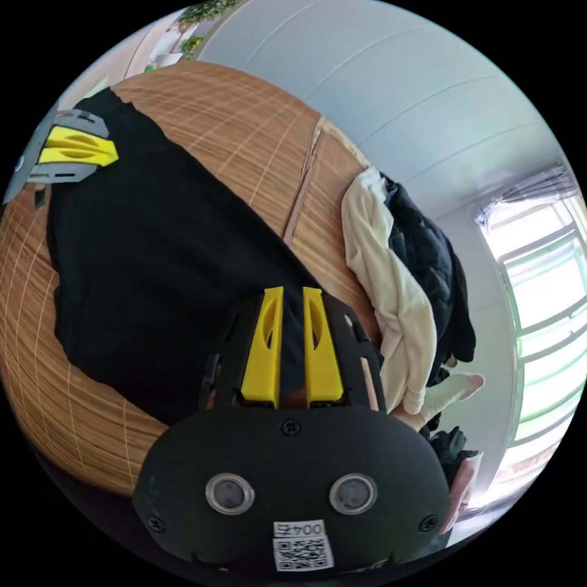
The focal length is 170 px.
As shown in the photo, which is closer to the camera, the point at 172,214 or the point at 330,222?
the point at 172,214

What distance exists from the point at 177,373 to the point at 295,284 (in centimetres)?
19.5

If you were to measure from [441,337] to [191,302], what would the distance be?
75.9 cm

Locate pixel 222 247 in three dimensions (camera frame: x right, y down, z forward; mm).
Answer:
(-97, -67, 206)

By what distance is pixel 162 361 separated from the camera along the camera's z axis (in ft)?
0.452

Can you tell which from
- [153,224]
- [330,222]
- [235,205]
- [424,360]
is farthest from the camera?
[330,222]

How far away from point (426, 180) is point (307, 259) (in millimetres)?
2057

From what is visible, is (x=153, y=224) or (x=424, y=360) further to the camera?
(x=424, y=360)

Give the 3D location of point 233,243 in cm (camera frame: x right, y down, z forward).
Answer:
(-8.6, -7.5, 21.6)

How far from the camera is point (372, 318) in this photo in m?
0.413

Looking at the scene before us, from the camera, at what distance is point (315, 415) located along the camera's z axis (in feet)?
0.157

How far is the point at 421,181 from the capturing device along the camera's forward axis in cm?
128.8

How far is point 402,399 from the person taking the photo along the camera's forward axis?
34.8 centimetres

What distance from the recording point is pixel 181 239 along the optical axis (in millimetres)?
176

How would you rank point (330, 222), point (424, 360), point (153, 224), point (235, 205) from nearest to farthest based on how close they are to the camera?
1. point (153, 224)
2. point (235, 205)
3. point (424, 360)
4. point (330, 222)

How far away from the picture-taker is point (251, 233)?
0.758 ft

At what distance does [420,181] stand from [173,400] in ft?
7.628

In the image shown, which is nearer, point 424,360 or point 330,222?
point 424,360

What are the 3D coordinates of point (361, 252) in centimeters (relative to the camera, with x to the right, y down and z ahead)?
(14.7, -10.3, 36.3)

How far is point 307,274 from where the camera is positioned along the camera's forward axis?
26.1 centimetres

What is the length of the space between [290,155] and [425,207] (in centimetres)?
208.5

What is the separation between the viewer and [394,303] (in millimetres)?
364

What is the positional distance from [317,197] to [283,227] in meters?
0.171
